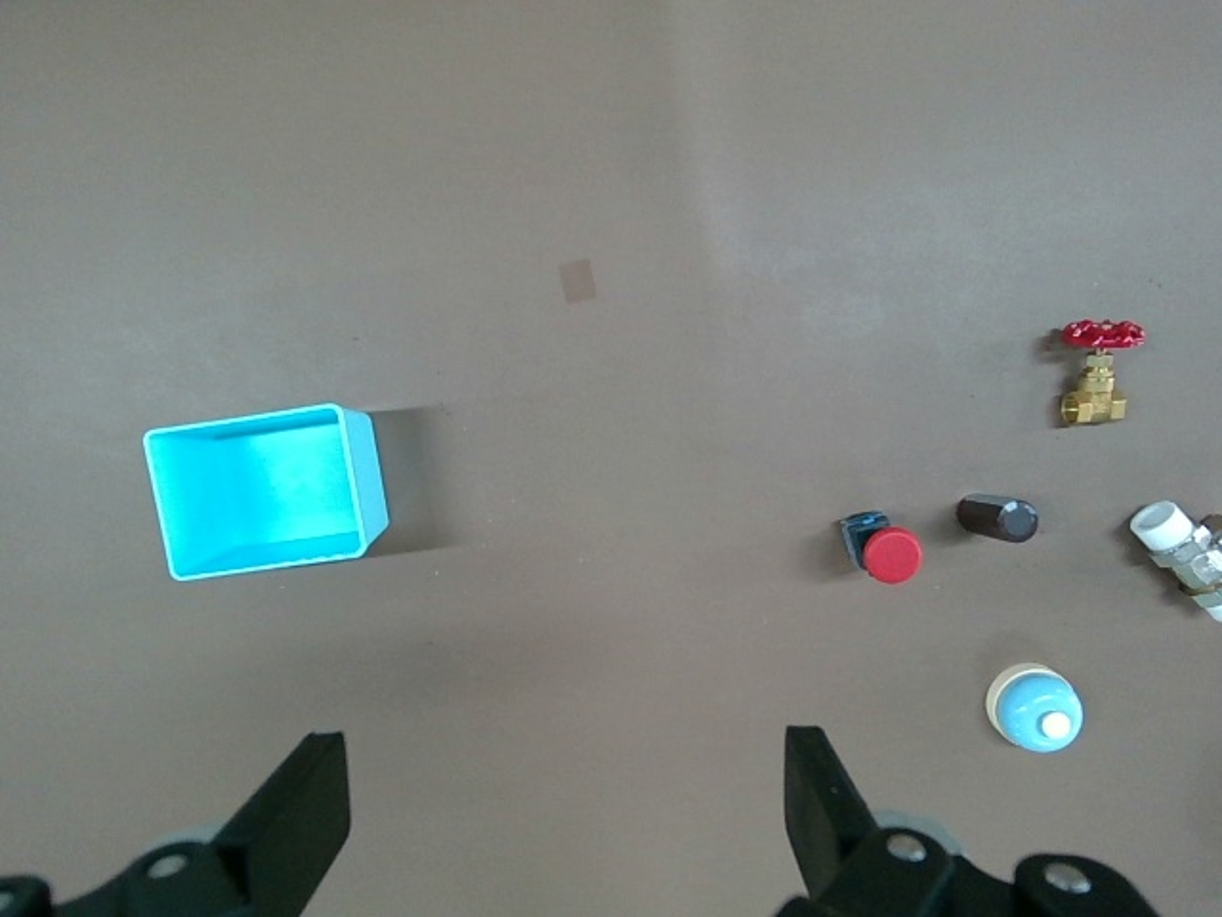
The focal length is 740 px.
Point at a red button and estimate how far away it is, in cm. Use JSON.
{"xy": [892, 549], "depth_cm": 49.3}
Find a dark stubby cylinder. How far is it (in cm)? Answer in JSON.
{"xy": [986, 514], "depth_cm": 52.2}
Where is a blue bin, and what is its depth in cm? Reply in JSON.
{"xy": [260, 491], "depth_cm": 58.5}
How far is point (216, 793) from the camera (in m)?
0.61
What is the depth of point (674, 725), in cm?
59.0
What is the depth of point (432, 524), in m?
0.58
